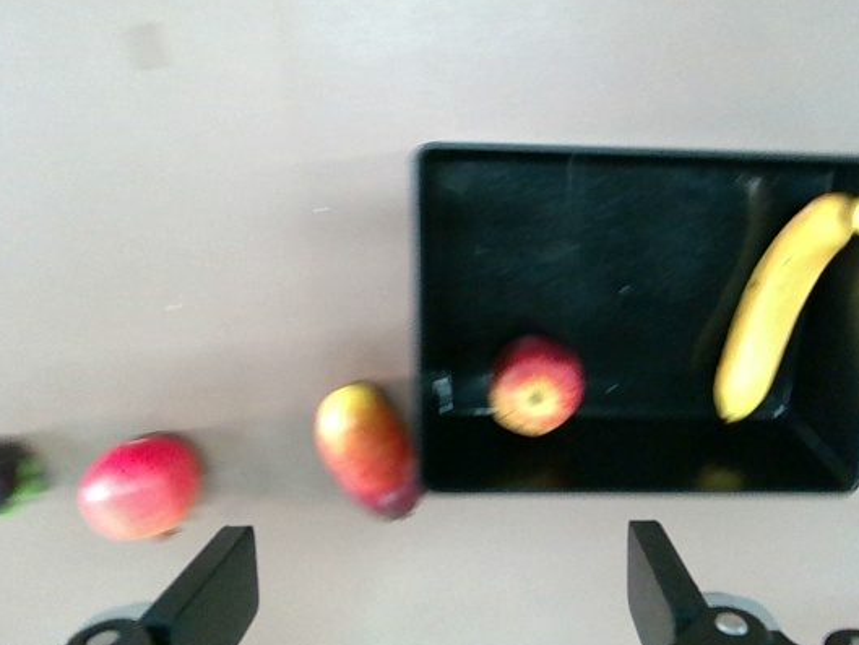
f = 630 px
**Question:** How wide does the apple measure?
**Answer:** 69 millimeters

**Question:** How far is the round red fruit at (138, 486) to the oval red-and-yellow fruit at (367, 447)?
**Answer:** 176 millimeters

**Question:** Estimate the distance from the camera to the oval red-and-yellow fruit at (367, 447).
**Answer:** 487 millimeters

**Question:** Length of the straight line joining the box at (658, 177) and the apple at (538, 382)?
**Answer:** 178 millimeters

